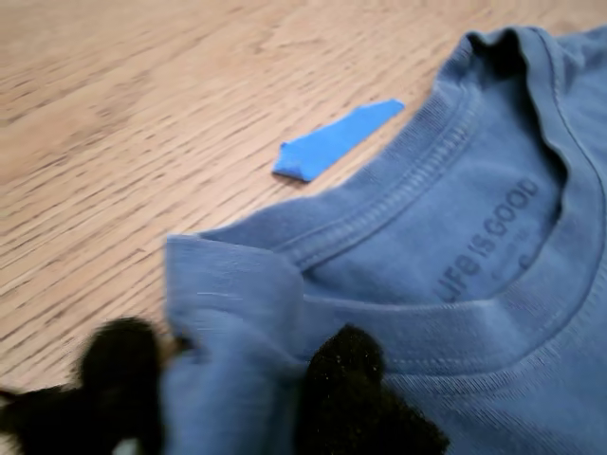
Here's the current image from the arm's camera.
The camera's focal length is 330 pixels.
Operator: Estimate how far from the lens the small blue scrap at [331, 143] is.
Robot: 13.3 cm.
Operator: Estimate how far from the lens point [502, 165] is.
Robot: 12.4 cm.
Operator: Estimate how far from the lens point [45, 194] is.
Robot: 11.6 cm.
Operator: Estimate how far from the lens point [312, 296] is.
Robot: 9.5 cm.
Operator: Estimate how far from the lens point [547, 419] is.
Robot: 8.1 cm.
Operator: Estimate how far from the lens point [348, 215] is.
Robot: 11.1 cm.
